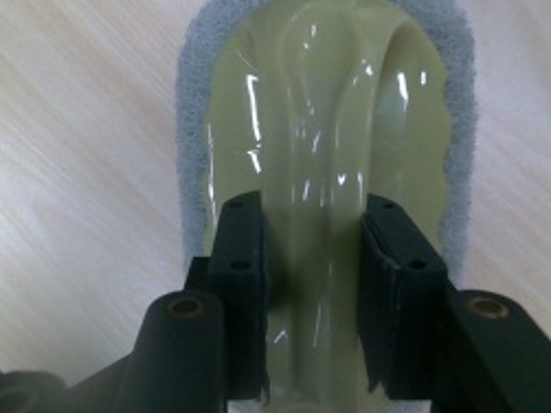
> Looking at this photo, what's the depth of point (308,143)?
94 millimetres
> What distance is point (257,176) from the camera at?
110 millimetres
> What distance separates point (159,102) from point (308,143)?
113 millimetres
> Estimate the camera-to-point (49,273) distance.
206 millimetres
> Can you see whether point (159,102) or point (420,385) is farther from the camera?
point (159,102)
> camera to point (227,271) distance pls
75 millimetres
